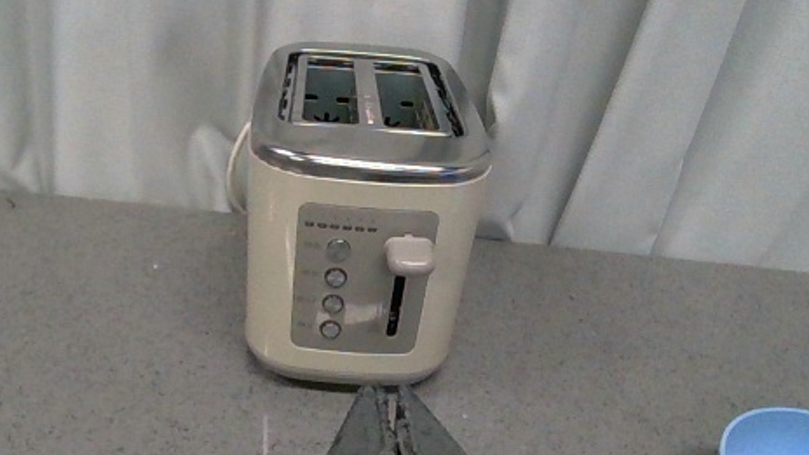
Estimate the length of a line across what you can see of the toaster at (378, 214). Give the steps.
Real size ≈ 14.2 cm
Edge pixels: (247, 209), (476, 219)
Apparent size = sqrt((476 - 247)^2 + (219 - 209)^2) = 229 px
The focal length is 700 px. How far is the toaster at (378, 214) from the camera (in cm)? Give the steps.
Distance = focal length * real size / apparent size = 700 * 14.2 / 229 = 43.4 cm
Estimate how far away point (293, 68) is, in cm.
54.6
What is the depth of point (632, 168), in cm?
63.8
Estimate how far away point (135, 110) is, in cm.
67.2
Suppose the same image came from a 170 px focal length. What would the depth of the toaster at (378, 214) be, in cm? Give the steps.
Distance = focal length * real size / apparent size = 170 * 14.2 / 229 = 10.5 cm
